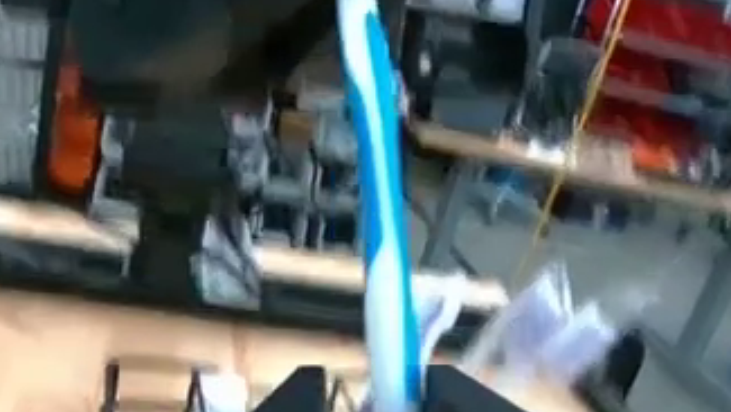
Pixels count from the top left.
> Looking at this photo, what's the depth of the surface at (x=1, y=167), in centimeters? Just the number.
260.9
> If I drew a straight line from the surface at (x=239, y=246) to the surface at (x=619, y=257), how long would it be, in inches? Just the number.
155.0
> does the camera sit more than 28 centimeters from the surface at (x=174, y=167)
Yes
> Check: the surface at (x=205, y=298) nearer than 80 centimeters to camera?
Yes
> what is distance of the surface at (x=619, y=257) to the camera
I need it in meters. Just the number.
4.247
